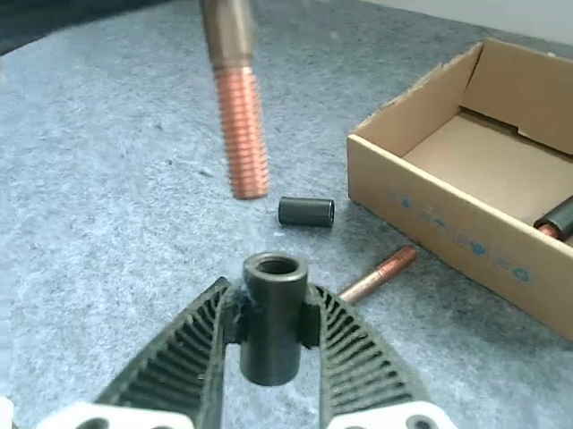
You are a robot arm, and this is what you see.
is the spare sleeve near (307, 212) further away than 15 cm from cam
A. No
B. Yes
B.
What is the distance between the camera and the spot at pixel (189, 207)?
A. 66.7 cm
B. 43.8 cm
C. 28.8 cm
C.
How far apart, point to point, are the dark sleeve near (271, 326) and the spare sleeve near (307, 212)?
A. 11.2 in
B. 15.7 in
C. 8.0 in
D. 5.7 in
D.
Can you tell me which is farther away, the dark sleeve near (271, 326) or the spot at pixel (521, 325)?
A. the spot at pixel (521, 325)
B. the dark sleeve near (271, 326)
A.
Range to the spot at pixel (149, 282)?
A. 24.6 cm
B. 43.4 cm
A.
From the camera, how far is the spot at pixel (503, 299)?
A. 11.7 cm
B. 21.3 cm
B.
